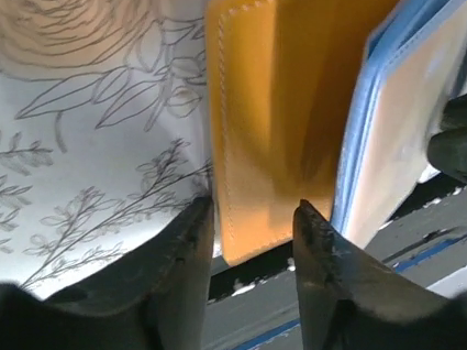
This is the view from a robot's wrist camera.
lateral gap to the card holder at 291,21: 1.0 cm to the right.
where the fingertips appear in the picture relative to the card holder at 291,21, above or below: Below.
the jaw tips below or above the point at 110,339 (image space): Above.
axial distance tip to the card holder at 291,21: 0.9 cm.
